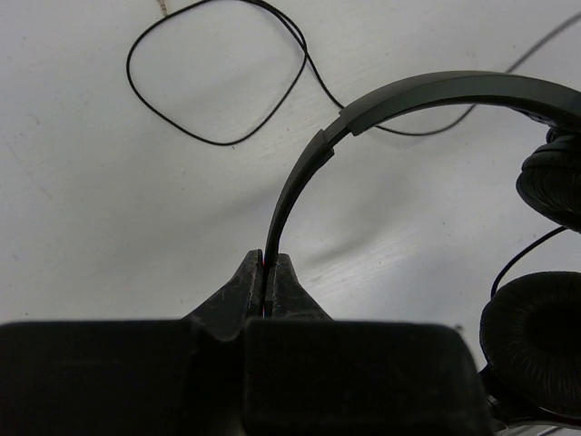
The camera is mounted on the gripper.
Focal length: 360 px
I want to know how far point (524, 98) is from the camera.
approximately 9.6 centimeters
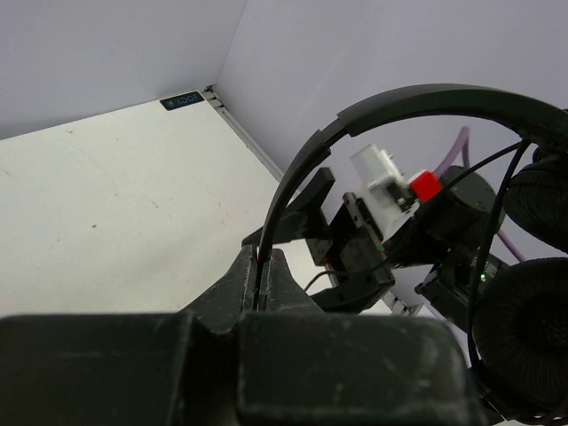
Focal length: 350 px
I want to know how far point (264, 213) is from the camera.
approximately 75.0 centimeters
